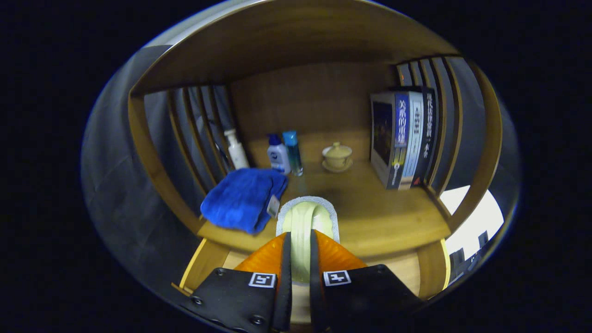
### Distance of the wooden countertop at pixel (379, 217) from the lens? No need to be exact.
0.26 m

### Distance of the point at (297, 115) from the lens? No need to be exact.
0.46 m

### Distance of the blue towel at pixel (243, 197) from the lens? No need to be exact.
0.30 m

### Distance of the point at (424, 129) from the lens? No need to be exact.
0.23 m

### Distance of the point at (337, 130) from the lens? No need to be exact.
0.46 m

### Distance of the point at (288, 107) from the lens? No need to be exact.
0.45 m

